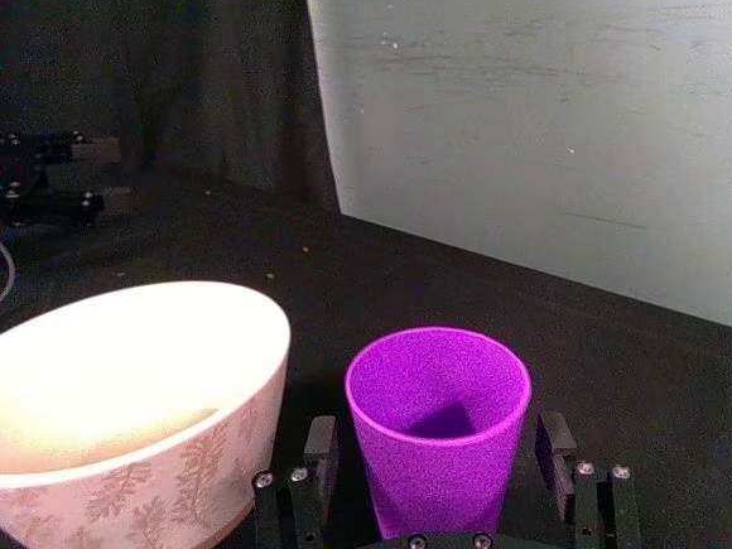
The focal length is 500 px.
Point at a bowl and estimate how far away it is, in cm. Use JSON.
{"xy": [141, 391], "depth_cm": 26.0}
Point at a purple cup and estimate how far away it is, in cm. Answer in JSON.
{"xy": [438, 396], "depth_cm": 21.1}
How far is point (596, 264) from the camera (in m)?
0.715
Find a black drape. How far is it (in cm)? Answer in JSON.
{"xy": [174, 49], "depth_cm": 81.6}
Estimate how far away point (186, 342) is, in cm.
26.5
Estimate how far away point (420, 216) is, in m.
0.909
